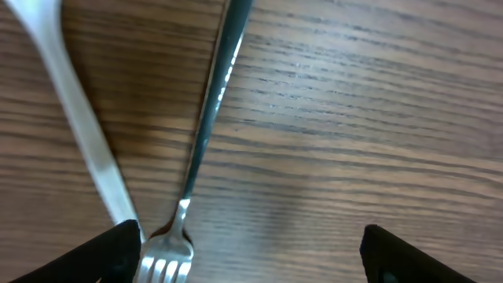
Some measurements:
The off-center distance of the dark fork @ [214, 93] from the gripper centerline is 16 mm left.
The off-center distance of the silver handle @ [82, 134] from the gripper centerline is 75 mm left.
In image space, the end effector points at the silver handle @ [82, 134] after moving up.
